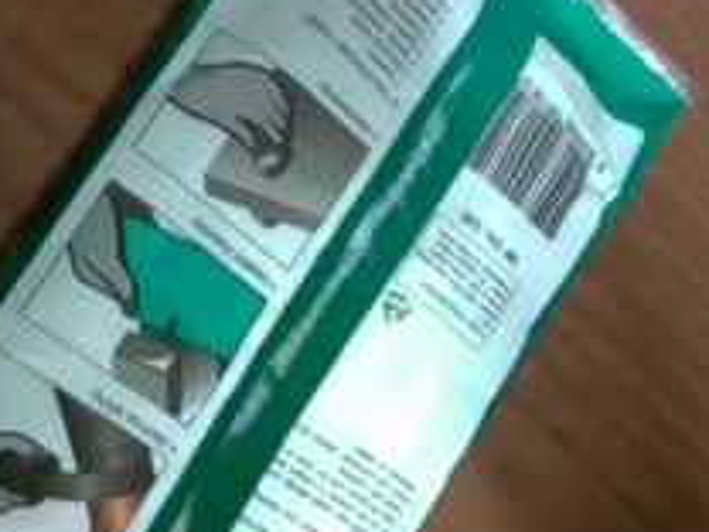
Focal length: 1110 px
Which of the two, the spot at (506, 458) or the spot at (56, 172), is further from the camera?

spot at (506, 458)

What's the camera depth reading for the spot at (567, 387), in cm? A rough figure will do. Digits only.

34

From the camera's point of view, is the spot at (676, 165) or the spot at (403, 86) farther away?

spot at (676, 165)

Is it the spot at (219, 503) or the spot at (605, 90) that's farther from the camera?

spot at (605, 90)

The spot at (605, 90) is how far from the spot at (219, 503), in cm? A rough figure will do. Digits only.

16

